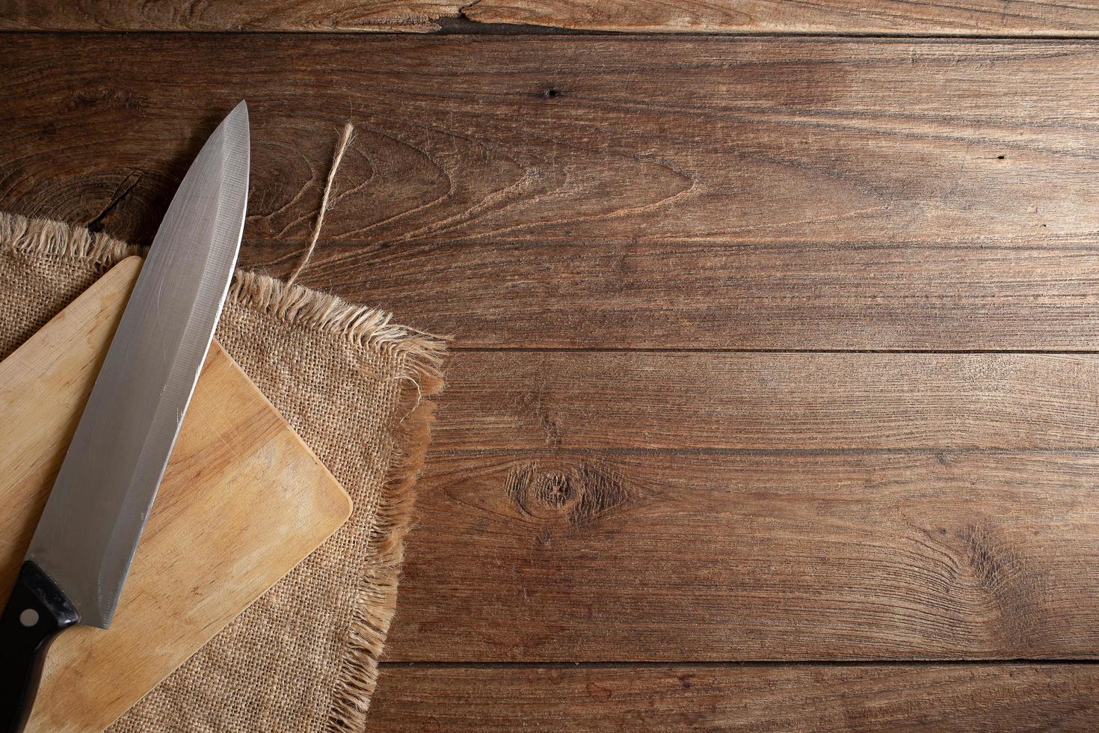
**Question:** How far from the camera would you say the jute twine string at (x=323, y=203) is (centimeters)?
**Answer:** 38.0

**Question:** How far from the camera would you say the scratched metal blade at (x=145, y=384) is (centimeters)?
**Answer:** 34.0

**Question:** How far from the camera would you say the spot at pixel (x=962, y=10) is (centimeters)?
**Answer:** 40.1

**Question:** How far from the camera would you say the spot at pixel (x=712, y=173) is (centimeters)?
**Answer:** 39.2

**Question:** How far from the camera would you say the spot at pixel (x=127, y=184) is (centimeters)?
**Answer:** 37.6

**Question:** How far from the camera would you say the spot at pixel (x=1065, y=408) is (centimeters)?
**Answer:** 39.0

